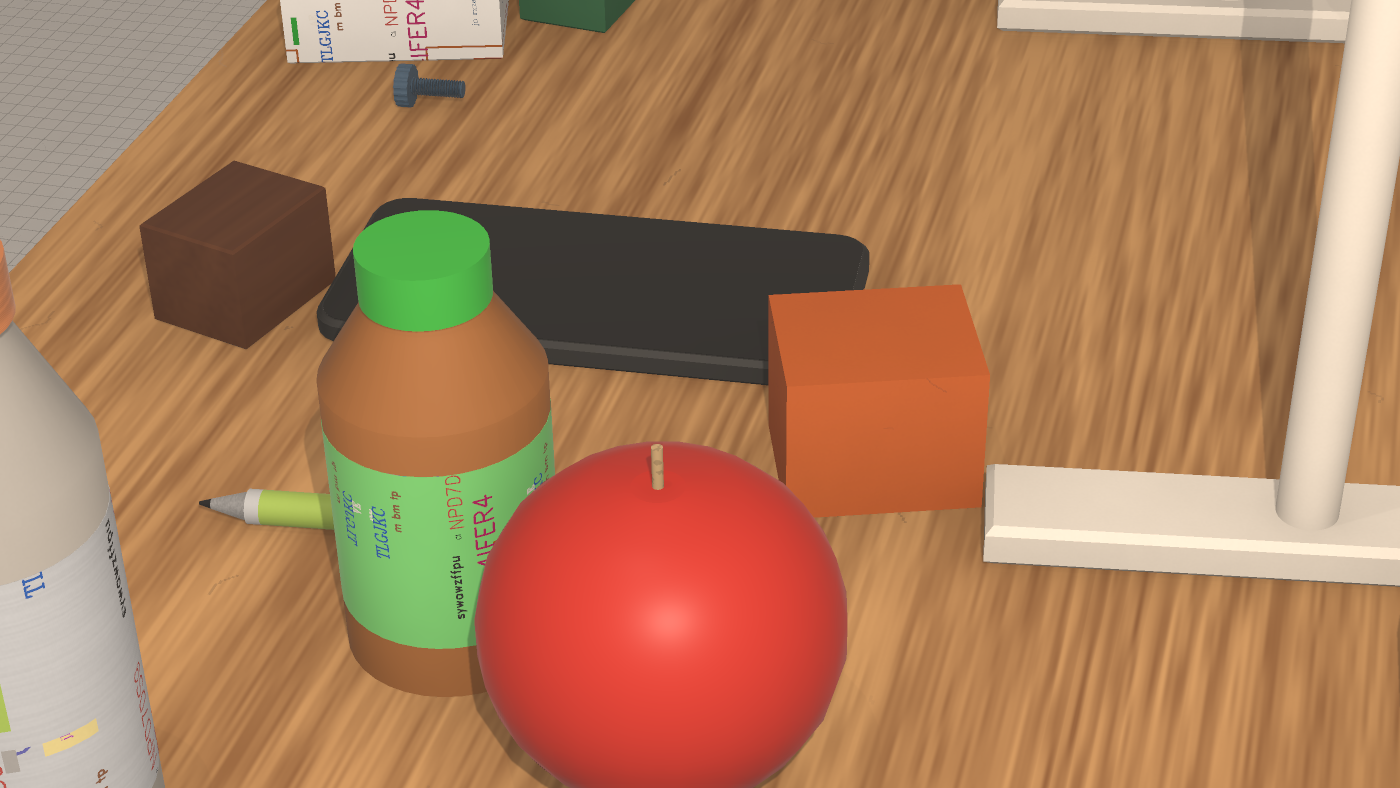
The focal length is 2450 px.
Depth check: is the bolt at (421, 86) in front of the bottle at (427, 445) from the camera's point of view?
No.
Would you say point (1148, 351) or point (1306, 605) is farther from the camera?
Point (1148, 351).
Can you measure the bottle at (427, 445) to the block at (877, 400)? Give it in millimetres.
130 millimetres.
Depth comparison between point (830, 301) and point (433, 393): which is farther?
Point (830, 301).
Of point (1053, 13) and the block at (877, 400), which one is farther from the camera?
Point (1053, 13).
